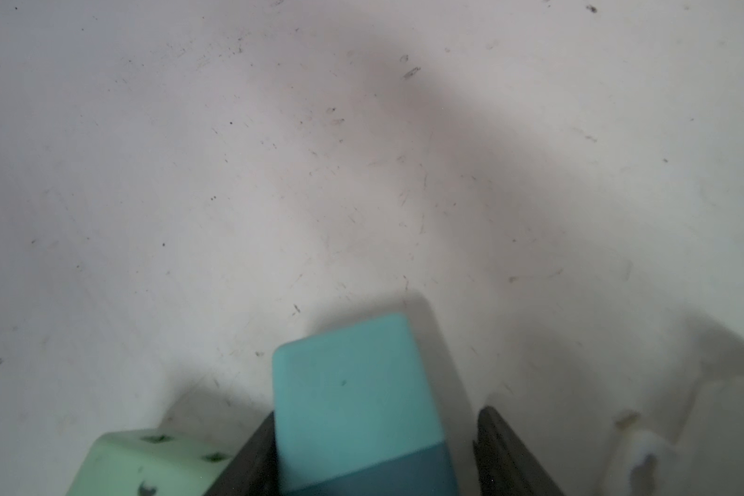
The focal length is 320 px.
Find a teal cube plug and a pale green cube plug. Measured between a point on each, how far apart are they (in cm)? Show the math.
Teal cube plug: pixel (353, 380), depth ≈ 8.1 cm
Pale green cube plug: pixel (129, 473), depth ≈ 7.5 cm
Difference across the image ≈ 5.6 cm
Depth difference = 8.1 - 7.5 = 0.6 cm
Straight-line distance = sqrt(difference across the image^2 + depth difference^2) = sqrt(5.6^2 + 0.6^2) = 5.6 cm
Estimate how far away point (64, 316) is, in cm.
11.7
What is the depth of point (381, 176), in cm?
13.6
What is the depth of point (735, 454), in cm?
7.3
